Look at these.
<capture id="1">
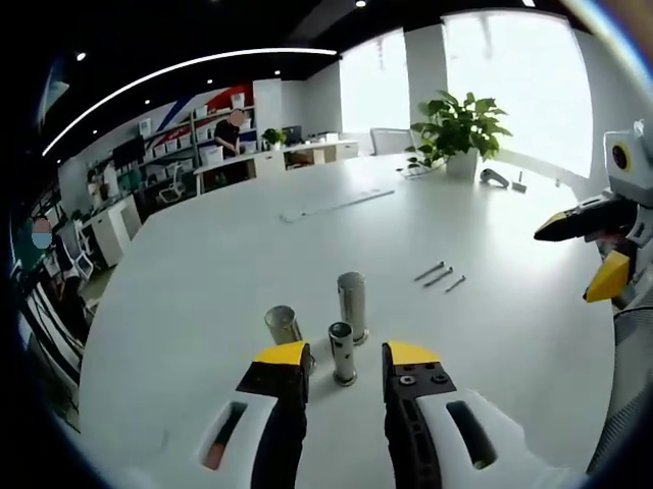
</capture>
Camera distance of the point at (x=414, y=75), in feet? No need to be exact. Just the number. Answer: 7
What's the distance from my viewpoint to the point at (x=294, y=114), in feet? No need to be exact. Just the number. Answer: 15
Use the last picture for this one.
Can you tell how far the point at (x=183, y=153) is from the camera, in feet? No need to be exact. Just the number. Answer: 11
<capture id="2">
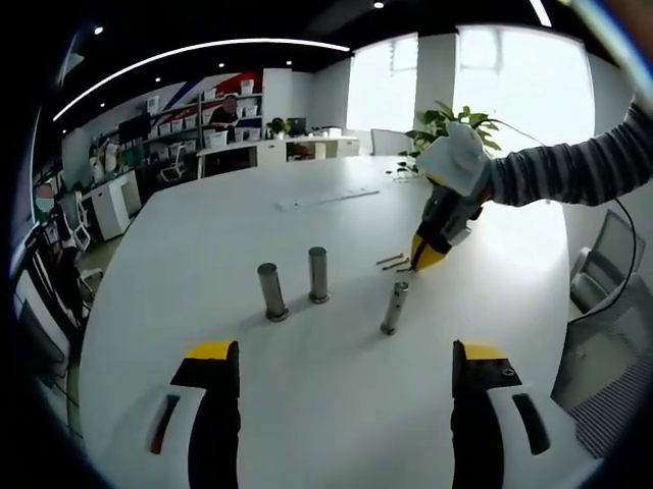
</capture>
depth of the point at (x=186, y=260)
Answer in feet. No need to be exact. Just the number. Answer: 1
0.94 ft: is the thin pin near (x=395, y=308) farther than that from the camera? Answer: no
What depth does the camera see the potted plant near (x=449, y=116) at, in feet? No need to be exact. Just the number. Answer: 2
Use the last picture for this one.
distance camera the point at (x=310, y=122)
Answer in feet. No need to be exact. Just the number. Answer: 16
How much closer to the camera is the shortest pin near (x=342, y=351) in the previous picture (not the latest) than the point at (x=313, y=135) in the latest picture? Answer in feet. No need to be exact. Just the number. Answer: 11
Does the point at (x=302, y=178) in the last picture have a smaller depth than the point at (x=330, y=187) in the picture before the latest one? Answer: no
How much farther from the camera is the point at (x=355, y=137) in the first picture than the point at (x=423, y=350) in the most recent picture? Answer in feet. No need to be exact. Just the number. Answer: 12
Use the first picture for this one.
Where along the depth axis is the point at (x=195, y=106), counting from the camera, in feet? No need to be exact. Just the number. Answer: 11
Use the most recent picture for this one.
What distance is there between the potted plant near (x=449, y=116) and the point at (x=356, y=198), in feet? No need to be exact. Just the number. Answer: 2
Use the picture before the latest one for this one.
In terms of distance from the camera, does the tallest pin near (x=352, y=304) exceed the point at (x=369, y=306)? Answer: no
